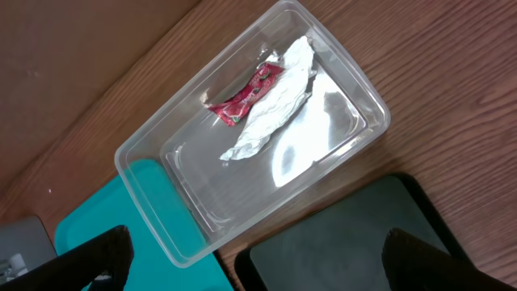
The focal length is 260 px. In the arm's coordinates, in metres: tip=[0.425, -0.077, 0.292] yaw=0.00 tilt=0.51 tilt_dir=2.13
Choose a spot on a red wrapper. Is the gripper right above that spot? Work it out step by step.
Red wrapper: pixel (232, 110)
Going straight down, the gripper lands at: (314, 168)
Error right in the picture ≈ -0.118 m
Error up in the picture ≈ 0.084 m
Picture right, in the arm's axes = (cos(yaw), sin(yaw)) = (cos(0.00), sin(0.00)) = (1.000, 0.000)
Picture up, in the arm's axes = (-sin(yaw), cos(yaw)) = (0.000, 1.000)
Move = error right * picture right + error up * picture up = -0.118 * (1.000, 0.000) + 0.084 * (0.000, 1.000) = (-0.118, 0.084) m
Goal = tip + move = (0.425, -0.077) + (-0.118, 0.084) = (0.307, 0.007) m
Distance to move = sqrt((-0.118)^2 + 0.084^2) = 0.145 m
Lined up (within 0.02 m)? 0.145 >= 0.02, so no
